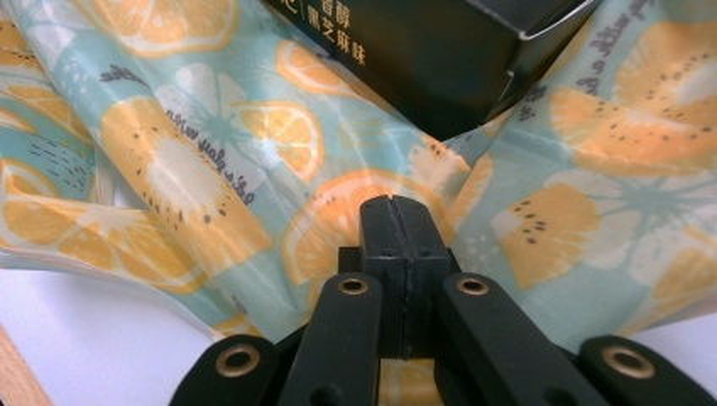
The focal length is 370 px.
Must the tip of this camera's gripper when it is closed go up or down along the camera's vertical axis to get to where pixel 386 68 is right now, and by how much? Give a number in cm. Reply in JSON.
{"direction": "up", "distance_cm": 5.2}

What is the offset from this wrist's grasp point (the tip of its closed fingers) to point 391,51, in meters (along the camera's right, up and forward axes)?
(0.002, 0.055, 0.005)

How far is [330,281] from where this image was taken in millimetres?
72

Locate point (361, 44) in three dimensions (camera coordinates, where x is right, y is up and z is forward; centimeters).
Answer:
(0.1, 5.4, 12.7)

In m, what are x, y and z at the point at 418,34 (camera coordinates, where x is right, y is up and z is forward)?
(0.017, 0.048, 0.104)

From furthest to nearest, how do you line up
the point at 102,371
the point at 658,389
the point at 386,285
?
the point at 102,371, the point at 386,285, the point at 658,389

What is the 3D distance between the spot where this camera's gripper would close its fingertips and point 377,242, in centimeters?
3.2

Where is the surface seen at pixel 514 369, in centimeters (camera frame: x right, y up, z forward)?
(2.2, -2.3, 5.0)

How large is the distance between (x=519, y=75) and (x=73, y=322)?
14.8cm

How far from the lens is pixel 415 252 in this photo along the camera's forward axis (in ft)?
0.26

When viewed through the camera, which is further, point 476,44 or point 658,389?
point 476,44

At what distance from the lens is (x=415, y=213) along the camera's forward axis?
92 millimetres

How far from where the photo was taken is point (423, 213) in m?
0.09

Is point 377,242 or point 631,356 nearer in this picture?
point 631,356

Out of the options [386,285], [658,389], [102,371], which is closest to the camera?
[658,389]

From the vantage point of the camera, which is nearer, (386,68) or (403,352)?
(403,352)

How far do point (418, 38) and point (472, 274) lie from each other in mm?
69

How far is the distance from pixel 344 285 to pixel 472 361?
0.03 metres

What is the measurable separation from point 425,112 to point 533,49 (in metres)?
0.03

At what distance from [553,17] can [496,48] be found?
0.01 metres

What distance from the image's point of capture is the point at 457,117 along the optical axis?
0.11 meters

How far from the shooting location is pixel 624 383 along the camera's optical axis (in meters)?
0.05

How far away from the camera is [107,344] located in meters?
0.11

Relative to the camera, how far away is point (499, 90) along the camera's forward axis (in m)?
0.10

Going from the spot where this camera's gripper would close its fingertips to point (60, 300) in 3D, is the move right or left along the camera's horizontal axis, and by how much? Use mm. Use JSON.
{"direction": "left", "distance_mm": 101}

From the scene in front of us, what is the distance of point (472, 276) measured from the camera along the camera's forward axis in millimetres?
74

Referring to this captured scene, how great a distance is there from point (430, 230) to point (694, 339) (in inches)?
2.71
